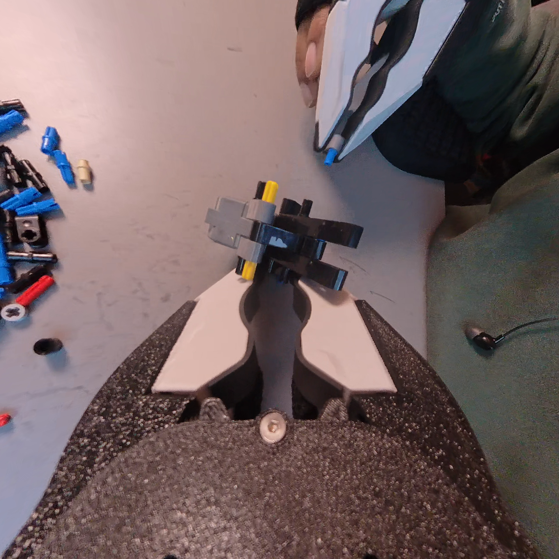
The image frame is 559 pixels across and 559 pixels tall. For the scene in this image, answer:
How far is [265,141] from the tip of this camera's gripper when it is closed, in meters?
0.101

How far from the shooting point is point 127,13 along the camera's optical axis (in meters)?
0.156

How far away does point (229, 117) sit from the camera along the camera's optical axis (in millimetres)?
175

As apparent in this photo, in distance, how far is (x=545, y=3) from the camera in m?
1.631

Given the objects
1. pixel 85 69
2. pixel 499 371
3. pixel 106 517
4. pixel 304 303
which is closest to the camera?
pixel 106 517

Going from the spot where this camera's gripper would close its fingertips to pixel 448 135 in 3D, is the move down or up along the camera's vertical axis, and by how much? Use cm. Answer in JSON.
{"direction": "up", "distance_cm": 15.3}

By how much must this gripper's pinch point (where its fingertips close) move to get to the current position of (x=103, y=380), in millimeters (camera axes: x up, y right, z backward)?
(-64, -87, 38)

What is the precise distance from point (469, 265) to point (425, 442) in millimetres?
217

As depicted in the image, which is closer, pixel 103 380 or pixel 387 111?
pixel 103 380

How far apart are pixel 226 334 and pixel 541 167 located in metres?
0.358

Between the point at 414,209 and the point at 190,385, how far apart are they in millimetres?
275

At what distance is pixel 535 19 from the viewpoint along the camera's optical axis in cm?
22.9

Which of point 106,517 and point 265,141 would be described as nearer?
point 106,517

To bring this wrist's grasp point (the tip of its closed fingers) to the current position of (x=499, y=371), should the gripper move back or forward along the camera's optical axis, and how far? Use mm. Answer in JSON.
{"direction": "forward", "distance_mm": 29}

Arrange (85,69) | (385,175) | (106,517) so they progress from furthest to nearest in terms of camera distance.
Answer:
1. (385,175)
2. (85,69)
3. (106,517)

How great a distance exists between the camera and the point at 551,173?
0.234 metres

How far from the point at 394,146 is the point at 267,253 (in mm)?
212

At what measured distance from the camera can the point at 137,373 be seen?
0.221 ft

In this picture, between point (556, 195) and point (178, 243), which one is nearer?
point (178, 243)

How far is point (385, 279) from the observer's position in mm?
214

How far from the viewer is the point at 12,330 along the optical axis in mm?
105

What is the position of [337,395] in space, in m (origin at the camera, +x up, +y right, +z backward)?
(-0.032, 0.016, -0.065)

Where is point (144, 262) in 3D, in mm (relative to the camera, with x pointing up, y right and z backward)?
(9, -77, -133)

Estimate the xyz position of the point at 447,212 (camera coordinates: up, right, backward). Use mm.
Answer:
(79, 200, -278)

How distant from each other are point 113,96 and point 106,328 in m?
0.139

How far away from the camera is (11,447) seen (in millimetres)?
98

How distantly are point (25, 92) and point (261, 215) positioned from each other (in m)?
0.146
